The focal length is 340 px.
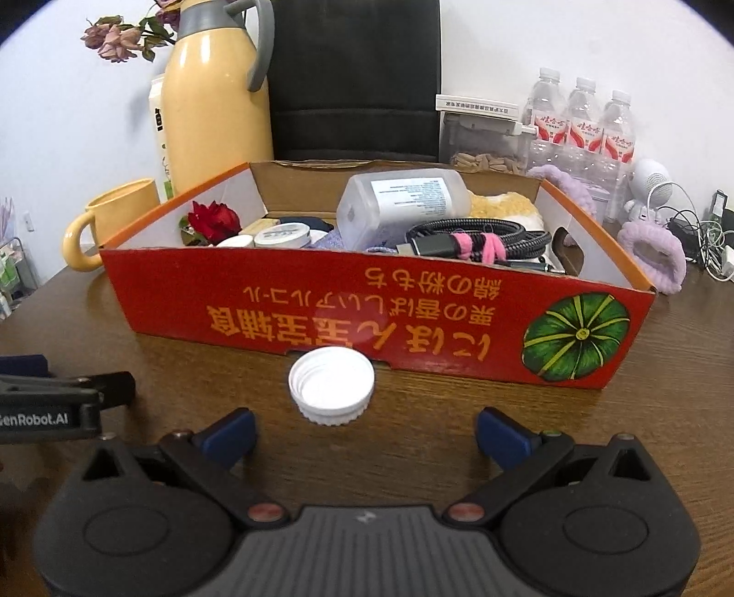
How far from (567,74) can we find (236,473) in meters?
0.632

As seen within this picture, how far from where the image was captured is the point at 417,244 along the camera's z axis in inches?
5.91

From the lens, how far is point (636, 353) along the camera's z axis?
192mm

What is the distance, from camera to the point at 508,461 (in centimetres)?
10.4

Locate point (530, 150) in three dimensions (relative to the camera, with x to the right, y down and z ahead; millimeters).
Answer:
(240, -267, 411)

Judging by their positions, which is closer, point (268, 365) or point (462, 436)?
point (462, 436)

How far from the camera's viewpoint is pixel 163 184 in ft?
2.093

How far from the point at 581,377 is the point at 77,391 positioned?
0.253 m

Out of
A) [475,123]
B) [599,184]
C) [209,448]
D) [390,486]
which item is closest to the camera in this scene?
[209,448]

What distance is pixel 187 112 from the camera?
0.926 feet

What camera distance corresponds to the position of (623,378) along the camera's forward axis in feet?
0.570

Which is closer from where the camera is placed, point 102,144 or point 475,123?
point 475,123

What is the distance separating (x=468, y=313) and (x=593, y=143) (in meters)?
0.454

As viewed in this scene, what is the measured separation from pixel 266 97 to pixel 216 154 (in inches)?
3.90

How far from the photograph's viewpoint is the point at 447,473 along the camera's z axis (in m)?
0.136

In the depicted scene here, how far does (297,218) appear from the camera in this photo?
297 millimetres

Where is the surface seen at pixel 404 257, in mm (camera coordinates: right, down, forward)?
(15, -30, 137)

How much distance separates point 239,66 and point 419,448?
40.3cm

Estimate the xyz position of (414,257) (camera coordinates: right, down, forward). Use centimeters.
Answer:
(1.9, -3.0, 13.6)

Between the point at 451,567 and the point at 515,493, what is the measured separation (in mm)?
27

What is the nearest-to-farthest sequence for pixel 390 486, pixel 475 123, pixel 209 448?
pixel 209 448 → pixel 390 486 → pixel 475 123

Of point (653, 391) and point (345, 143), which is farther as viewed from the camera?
point (345, 143)

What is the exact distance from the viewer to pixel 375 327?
0.165 meters
